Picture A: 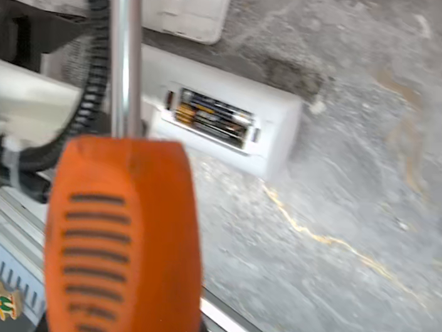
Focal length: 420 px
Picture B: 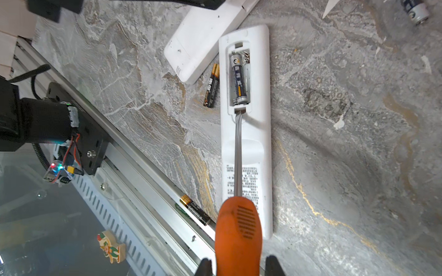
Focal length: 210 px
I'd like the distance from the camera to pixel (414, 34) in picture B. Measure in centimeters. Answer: 14.3
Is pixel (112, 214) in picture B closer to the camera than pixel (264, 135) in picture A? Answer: no
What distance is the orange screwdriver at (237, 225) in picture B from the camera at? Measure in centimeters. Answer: 8.3
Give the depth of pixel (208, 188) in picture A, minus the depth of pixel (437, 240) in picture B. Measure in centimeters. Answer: 17.7
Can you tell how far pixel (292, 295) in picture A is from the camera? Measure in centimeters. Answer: 30.5
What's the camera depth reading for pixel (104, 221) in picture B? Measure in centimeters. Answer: 32.8
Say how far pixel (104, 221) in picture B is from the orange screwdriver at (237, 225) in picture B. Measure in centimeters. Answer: 31.8
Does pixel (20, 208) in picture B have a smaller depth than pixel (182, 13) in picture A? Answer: no
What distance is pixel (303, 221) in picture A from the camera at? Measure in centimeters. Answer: 29.2
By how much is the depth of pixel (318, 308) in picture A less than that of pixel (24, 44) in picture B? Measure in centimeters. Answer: 20.8
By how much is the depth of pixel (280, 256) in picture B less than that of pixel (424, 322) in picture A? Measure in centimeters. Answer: 10.0
